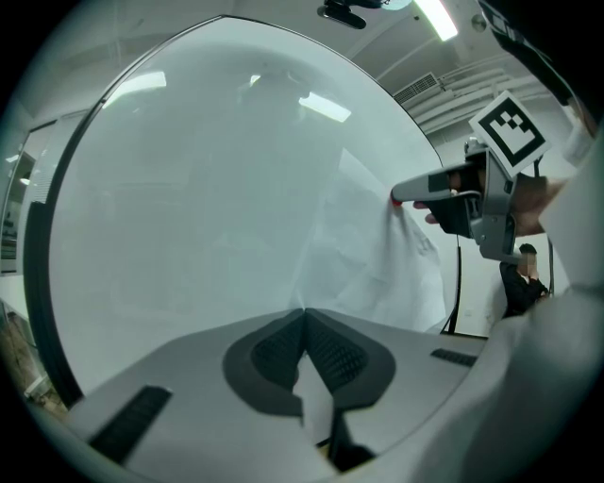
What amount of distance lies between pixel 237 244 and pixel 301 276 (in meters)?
0.06

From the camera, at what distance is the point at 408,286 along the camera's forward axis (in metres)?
0.17

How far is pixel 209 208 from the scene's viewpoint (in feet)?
0.28

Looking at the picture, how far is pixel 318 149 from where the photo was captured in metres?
0.13

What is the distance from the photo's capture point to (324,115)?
5.77 inches

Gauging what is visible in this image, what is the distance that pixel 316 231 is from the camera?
0.13 m

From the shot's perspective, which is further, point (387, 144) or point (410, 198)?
point (387, 144)

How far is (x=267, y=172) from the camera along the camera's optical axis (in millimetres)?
106

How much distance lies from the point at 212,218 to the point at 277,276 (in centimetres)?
6.2

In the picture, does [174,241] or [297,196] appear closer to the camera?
[174,241]

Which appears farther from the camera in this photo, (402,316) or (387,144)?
(387,144)

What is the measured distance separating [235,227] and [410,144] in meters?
0.48

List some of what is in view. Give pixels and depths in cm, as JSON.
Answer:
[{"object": "paper", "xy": [377, 254], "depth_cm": 15.6}]

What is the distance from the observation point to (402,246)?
0.18m

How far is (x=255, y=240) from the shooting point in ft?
0.32

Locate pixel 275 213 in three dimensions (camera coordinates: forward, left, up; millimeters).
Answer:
(106, 21, 22)

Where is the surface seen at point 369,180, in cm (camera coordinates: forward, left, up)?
(16.7, -8.6, 7.9)
